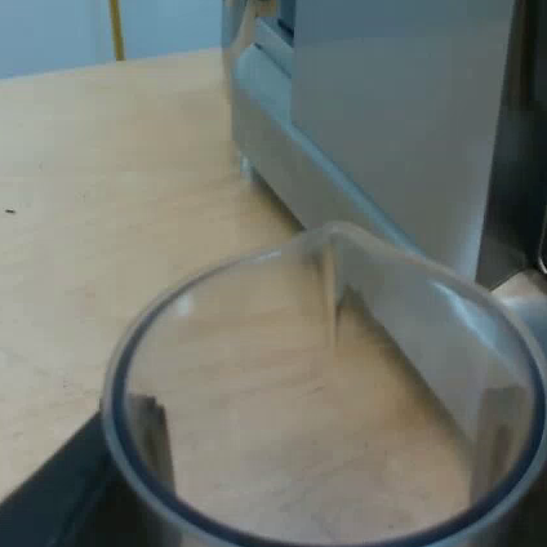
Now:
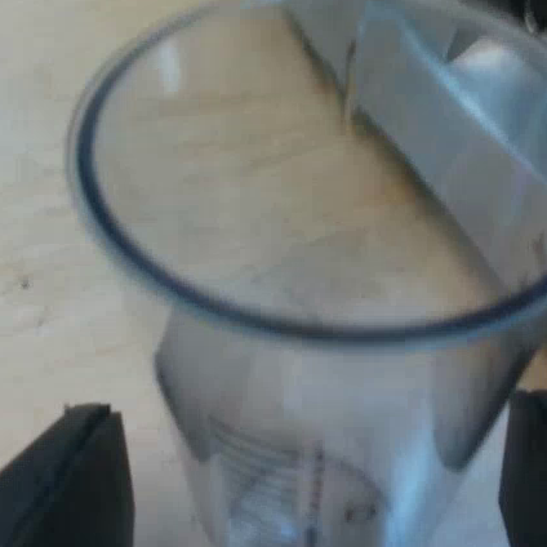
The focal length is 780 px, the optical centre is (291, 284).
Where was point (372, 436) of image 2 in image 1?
out of view
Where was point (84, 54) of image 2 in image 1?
[125, 275]
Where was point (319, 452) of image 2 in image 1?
out of view
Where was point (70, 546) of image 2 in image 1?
on the gripper
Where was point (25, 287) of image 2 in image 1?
hidden
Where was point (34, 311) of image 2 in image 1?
hidden
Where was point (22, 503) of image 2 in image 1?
on the gripper
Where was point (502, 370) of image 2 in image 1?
out of view
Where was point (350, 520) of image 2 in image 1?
out of view
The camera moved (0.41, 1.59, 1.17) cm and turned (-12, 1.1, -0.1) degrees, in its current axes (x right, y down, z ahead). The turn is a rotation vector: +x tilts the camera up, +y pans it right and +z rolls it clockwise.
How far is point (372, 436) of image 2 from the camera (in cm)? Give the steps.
Same point in image 1: out of view, so can't triangulate
Estimated depth ≈ 18.1 cm
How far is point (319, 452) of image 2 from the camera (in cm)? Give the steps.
Same point in image 1: out of view, so can't triangulate
Estimated depth ≈ 17.7 cm
